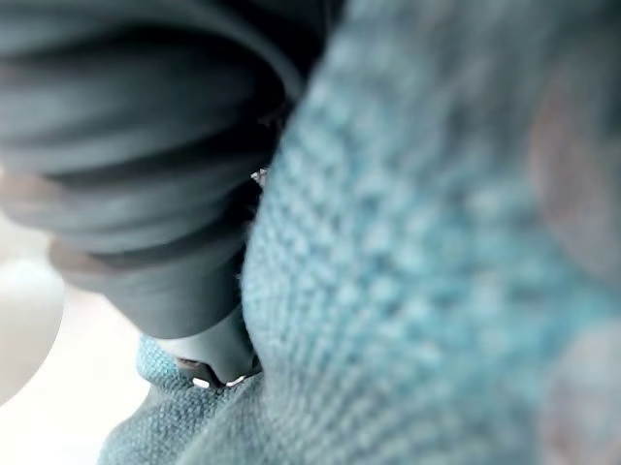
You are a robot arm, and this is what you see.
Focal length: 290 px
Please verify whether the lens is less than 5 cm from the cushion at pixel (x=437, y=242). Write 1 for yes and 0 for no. 0
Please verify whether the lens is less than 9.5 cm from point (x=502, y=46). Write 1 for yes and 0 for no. 1
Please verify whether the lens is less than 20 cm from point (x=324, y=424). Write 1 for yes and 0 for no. 1
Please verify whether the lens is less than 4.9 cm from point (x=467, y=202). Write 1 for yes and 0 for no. 0
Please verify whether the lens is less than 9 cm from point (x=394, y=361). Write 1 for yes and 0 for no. 1
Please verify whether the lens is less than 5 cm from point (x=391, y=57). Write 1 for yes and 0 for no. 0
